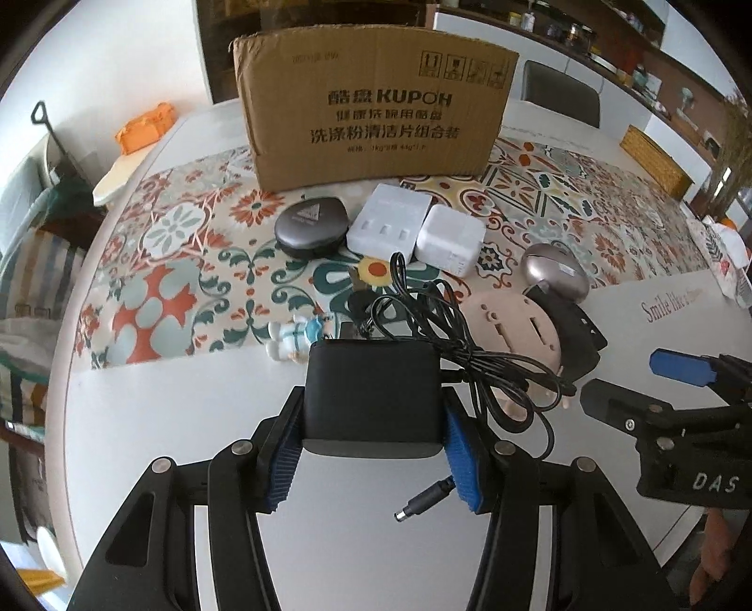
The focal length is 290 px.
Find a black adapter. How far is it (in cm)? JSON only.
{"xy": [372, 402], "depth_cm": 9.6}
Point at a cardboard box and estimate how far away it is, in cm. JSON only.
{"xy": [340, 102], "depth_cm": 17.6}
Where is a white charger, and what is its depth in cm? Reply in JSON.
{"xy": [450, 238], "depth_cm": 18.4}
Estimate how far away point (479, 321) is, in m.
0.147
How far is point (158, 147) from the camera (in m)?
0.334
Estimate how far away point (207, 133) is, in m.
0.339
